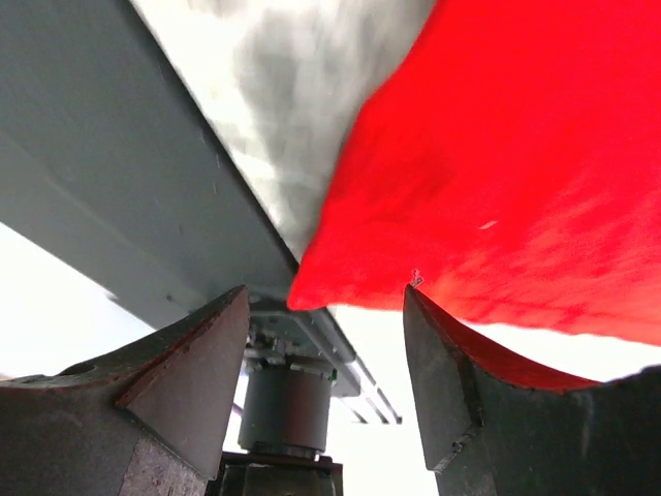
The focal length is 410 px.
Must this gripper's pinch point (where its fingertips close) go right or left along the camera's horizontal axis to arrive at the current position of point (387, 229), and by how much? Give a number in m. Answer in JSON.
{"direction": "right", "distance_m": 0.025}

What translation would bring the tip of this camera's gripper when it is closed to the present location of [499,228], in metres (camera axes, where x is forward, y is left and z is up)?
(0.011, -0.069, 0.025)

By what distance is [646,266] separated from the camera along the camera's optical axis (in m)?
0.175

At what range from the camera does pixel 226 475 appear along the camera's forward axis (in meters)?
0.229

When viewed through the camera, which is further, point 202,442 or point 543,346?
point 543,346

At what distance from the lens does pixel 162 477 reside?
8.0 centimetres

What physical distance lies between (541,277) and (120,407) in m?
0.181

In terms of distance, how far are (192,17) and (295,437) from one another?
24.0 centimetres

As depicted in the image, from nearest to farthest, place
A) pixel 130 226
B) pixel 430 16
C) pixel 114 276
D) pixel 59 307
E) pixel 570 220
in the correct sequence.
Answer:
pixel 430 16
pixel 570 220
pixel 130 226
pixel 114 276
pixel 59 307

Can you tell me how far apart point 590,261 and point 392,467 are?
0.450m

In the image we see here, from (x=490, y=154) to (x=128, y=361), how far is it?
0.374 ft

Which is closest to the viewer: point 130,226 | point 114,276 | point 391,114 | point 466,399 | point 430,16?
point 466,399

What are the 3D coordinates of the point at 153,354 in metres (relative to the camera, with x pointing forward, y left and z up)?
(0.085, 0.039, -0.023)

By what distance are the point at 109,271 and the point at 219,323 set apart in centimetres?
13.4

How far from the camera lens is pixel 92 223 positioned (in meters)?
0.176

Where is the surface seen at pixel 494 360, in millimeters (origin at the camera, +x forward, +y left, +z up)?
(81, -31, -23)

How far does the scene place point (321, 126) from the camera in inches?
4.97

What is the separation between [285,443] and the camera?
10.16 inches

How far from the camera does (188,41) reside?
0.105 meters

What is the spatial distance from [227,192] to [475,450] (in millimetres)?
122

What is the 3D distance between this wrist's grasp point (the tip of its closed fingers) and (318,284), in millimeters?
57

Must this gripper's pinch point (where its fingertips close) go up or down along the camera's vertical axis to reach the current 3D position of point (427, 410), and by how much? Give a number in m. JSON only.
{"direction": "down", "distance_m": 0.026}

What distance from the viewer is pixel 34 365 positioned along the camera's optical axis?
43.1 centimetres

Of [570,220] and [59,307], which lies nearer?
[570,220]

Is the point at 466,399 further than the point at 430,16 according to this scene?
No

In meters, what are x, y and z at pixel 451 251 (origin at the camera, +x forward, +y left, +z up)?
(0.174, -0.049, -0.002)

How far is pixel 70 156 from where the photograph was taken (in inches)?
5.56
